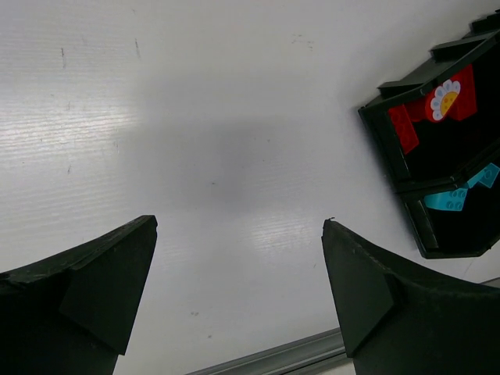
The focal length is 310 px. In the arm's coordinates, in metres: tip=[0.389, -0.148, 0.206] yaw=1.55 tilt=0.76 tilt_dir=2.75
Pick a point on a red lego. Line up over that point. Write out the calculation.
Red lego: pixel (398, 113)
Where the gripper would land: (186, 174)
Error right in the image ≈ 0.251 m
Error up in the image ≈ 0.069 m
Image right, in the arm's axes = (cos(yaw), sin(yaw)) = (cos(1.55), sin(1.55)) = (0.021, 1.000)
Image up, in the arm's axes = (-sin(yaw), cos(yaw)) = (-1.000, 0.021)
Move = error right × image right + error up × image up = 0.251 × (0.021, 1.000) + 0.069 × (-1.000, 0.021) = (-0.064, 0.252) m
Goal = tip + move = (0.389, -0.148) + (-0.064, 0.252) = (0.325, 0.104) m
Distance to move = √((-0.064)² + 0.252²) = 0.260 m
Lined up before the move (within 0.02 m)? 0.260 ≥ 0.02, so no
